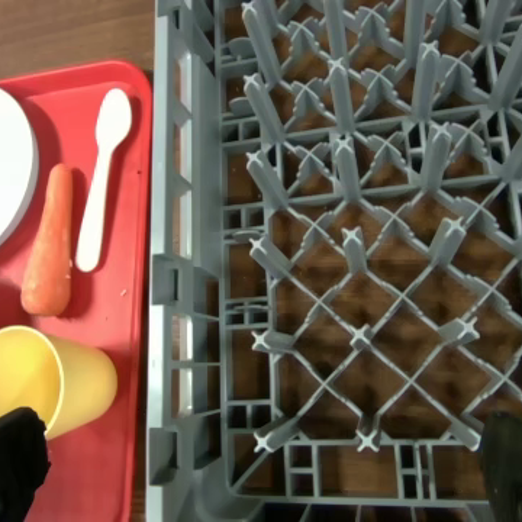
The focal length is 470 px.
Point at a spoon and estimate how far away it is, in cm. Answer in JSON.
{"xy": [112, 128], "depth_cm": 40.4}
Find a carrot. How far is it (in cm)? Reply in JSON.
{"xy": [48, 274], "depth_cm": 36.8}
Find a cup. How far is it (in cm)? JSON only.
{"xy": [35, 370], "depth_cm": 34.1}
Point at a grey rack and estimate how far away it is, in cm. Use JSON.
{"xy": [444, 142], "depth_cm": 26.6}
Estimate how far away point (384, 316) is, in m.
0.31
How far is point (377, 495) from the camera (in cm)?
29.6
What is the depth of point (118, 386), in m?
0.36
